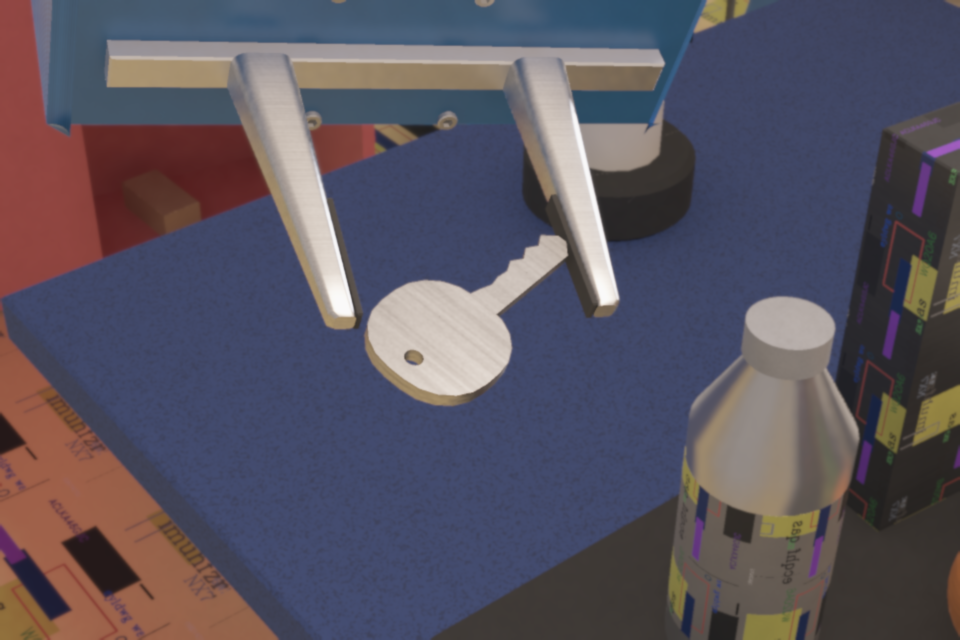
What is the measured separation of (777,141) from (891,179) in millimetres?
345

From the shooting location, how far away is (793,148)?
3.047ft

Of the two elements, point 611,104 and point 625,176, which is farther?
point 625,176

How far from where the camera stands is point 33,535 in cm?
164.8

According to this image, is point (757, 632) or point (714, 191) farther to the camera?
point (714, 191)

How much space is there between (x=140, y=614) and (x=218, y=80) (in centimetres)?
129.3

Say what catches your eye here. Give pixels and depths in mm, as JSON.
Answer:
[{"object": "key", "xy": [454, 330], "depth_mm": 312}]

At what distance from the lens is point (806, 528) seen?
55.3cm

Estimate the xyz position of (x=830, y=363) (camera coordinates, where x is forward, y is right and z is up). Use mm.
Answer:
(765, 171, -21)

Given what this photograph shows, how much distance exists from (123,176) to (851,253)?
4.906 feet

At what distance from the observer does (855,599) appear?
0.640 meters

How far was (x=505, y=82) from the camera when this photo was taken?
37.0cm

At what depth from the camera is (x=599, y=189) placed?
2.712 ft

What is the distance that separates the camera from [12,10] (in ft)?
5.762

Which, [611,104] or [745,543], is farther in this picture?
[745,543]

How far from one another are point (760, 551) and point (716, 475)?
0.111 ft

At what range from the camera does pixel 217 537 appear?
0.670 meters

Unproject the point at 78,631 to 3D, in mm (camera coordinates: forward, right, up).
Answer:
(1543, -394, -306)
